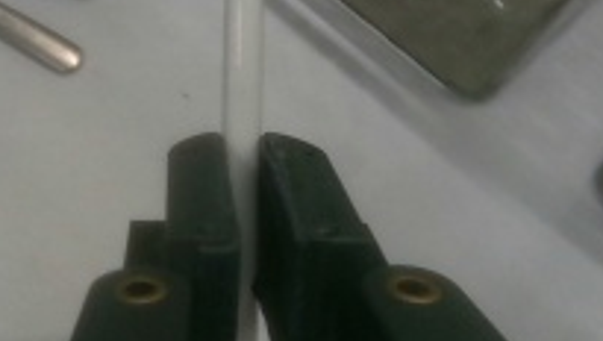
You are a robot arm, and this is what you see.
[request] Quick one: depth of the spot at pixel (207, 10)?
A) 9.8 inches
B) 6.0 inches
[reply] A) 9.8 inches
[request] which of the spot at pixel (404, 298) and the spot at pixel (592, 127) does the camera see from farther away
A) the spot at pixel (404, 298)
B) the spot at pixel (592, 127)
[reply] B) the spot at pixel (592, 127)
[request] Please report the distance between the lens and the spot at pixel (266, 266).
A) 2.2 inches
B) 3.3 inches
C) 4.9 inches
[reply] B) 3.3 inches
[request] Depth of the spot at pixel (339, 336) from the viewer?
A) 1.8 inches
B) 1.1 inches
C) 2.9 inches
D) 0.6 inches
[reply] C) 2.9 inches
[request] How far is the spot at pixel (592, 127) from the spot at pixel (457, 124)?
A) 7.6 inches
B) 3.8 inches
C) 15.1 inches
D) 1.9 inches
[reply] D) 1.9 inches
[request] what depth is the spot at pixel (457, 124) at
A) 9.6 inches
B) 4.8 inches
C) 2.4 inches
D) 19.2 inches
[reply] A) 9.6 inches
[request] How far away does the spot at pixel (598, 271) sit from the point where this was shot?
A) 1.0 inches
B) 4.3 inches
C) 9.0 inches
D) 2.0 inches
[reply] C) 9.0 inches
